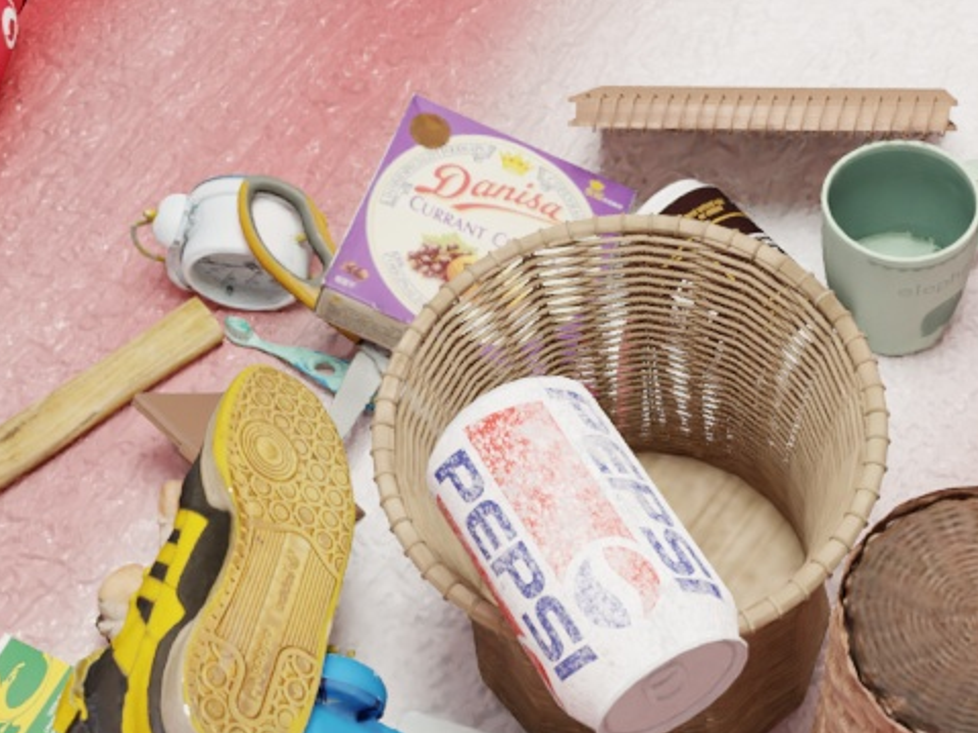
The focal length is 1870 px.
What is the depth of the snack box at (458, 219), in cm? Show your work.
Edges: (404, 110), (632, 209)
Actual span across the view ≈ 14.2 cm
Span in the image = √((632 - 404)² + (209 - 110)²) = 249 px
Distance from the camera = focal length · actual span / span in the image = 1870 · 14.2 / 249 = 106.6 cm
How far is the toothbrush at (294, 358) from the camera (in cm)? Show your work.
Edges: (223, 330), (345, 378)
Actual span across the view ≈ 7.8 cm
Span in the image = √((345 - 223)² + (378 - 330)²) = 131 px
Distance from the camera = focal length · actual span / span in the image = 1870 · 7.8 / 131 = 111.3 cm
